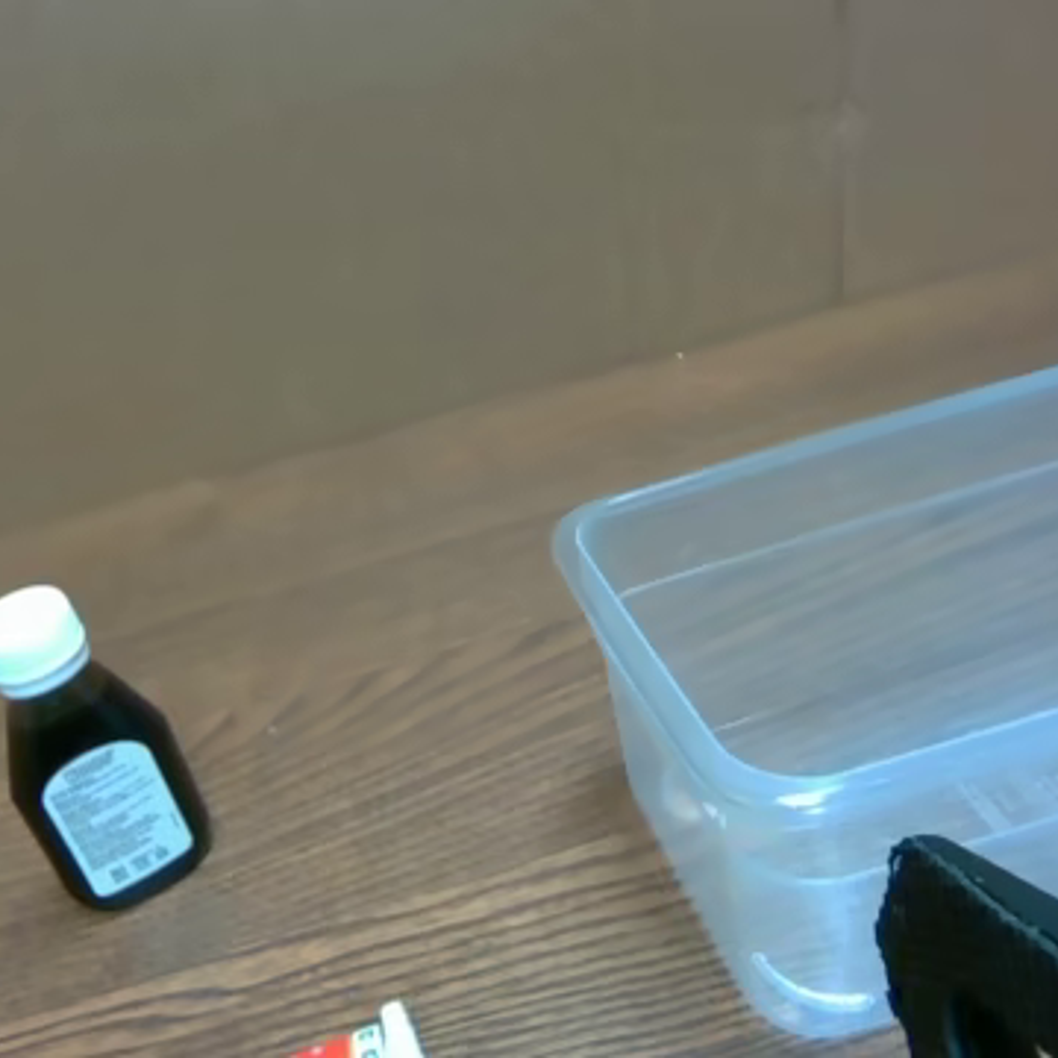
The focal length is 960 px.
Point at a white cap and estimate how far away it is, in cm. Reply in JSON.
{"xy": [24, 630], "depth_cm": 27.6}
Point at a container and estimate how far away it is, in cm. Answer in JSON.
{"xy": [980, 618], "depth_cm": 34.9}
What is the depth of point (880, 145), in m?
0.591
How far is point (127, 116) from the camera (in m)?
0.508
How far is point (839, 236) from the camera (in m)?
0.615
